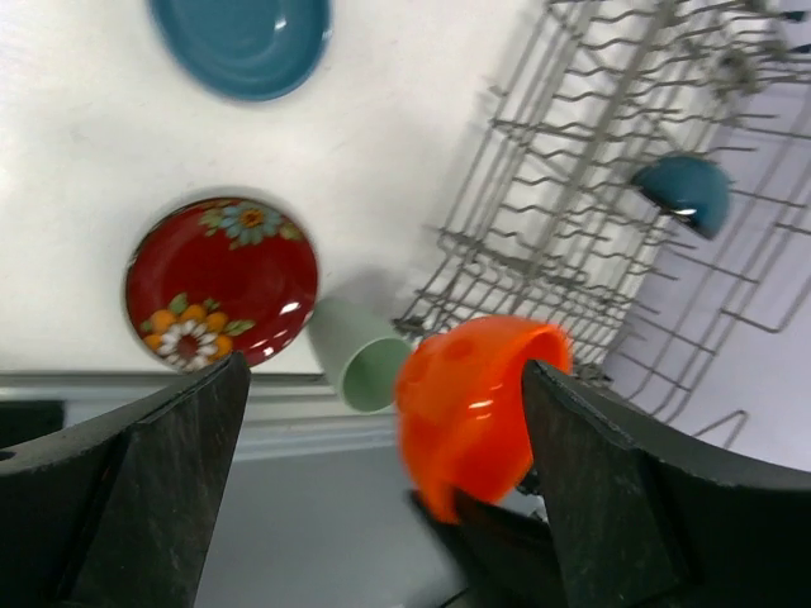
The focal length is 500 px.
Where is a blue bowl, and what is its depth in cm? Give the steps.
Pixel: (242, 38)
Opposite edges: (170, 51), (323, 51)
Span in pixels = 323 - 170 = 153 px
Physical span: about 10.0 cm
Depth = focal length * physical span / span in pixels = 500 * 10.0 / 153 = 32.7 cm
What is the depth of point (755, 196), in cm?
68.3
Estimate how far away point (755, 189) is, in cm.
68.5
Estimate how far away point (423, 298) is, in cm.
54.6
